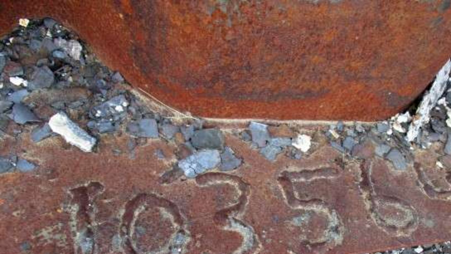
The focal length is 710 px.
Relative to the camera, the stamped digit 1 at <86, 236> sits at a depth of 32 centimetres.
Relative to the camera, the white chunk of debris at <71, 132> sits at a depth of 34 centimetres.
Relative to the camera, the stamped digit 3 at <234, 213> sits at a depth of 34 centimetres.
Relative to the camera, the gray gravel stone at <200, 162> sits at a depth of 35 centimetres.
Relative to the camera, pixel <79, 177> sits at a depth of 33 centimetres.
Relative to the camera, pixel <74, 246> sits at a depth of 32 centimetres.
